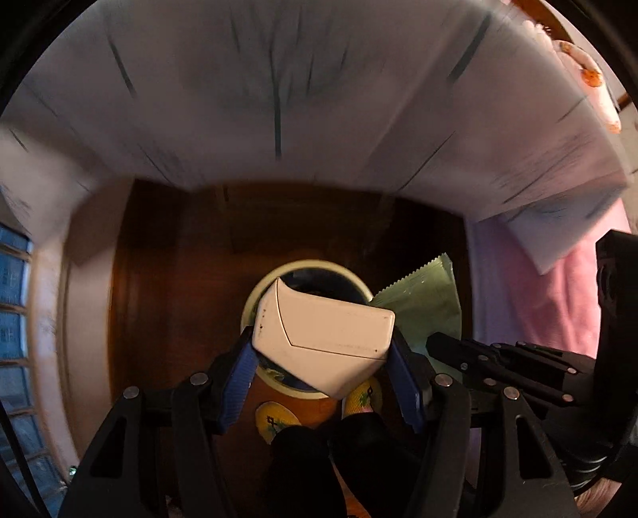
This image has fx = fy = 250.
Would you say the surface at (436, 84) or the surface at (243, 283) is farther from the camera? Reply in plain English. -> Looking at the surface at (436, 84) and the surface at (243, 283), the one further back is the surface at (243, 283).
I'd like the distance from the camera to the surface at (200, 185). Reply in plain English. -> The depth of the surface at (200, 185) is 190 millimeters.
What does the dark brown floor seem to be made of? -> Wood
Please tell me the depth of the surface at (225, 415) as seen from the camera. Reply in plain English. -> From the viewpoint of this photo, the surface at (225, 415) is 62 millimeters away.
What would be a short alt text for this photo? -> Gripper holding a cream-coloured object above a round bin
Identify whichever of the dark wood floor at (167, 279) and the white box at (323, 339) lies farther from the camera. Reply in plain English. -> In terms of distance to the camera, between the dark wood floor at (167, 279) and the white box at (323, 339) the larger belongs to the dark wood floor.
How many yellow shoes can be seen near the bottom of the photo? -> Two
